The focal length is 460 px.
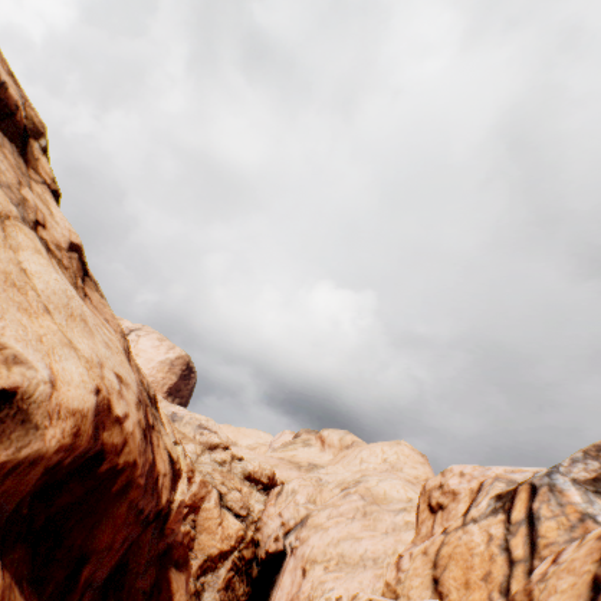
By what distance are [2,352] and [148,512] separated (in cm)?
506

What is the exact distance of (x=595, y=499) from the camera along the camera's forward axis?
16941 mm

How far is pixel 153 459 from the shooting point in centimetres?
870

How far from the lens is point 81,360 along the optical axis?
6.33 meters

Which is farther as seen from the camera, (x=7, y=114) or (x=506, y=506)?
(x=506, y=506)

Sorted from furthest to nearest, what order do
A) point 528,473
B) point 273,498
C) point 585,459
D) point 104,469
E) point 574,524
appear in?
point 273,498 → point 528,473 → point 585,459 → point 574,524 → point 104,469

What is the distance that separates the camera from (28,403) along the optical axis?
486cm

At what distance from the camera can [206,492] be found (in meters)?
33.1

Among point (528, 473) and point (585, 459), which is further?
point (528, 473)

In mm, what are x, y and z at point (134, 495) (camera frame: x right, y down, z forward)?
(-2719, 3208, 7626)

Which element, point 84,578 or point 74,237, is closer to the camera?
point 84,578

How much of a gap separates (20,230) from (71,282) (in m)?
1.82

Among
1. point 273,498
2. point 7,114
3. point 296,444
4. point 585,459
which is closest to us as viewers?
point 7,114

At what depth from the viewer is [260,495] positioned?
3789 cm

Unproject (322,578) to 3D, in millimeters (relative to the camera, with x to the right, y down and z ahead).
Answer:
(1180, 14370, 23750)

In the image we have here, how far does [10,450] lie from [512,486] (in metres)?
20.9

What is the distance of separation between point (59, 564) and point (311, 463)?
46.7 meters

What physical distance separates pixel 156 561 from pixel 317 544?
1501 centimetres

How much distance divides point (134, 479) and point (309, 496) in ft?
94.2

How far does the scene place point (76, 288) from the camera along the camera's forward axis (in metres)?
8.81

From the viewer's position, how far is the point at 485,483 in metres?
23.0

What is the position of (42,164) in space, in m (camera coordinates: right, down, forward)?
(-6.13, -3.23, 11.08)

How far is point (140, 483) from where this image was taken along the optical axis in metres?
7.69
